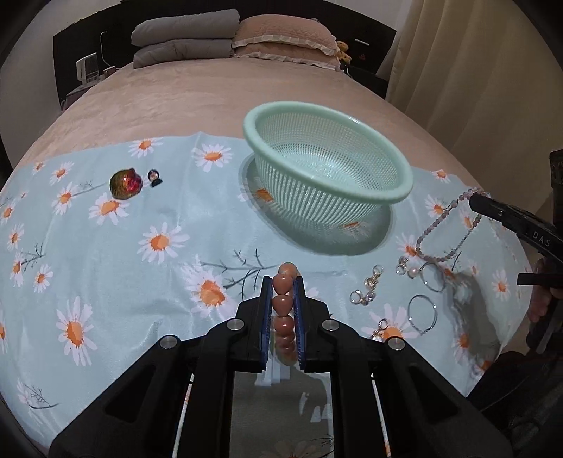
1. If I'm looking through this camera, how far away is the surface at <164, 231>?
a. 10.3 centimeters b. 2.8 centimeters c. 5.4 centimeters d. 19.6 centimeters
d
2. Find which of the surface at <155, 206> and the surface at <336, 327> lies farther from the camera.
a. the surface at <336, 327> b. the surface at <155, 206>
b
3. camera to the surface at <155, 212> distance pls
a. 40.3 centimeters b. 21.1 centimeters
b
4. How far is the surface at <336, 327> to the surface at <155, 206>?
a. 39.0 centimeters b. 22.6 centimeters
b
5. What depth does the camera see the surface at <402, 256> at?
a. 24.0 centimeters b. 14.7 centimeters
a
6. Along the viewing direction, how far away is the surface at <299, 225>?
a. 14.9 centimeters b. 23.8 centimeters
b
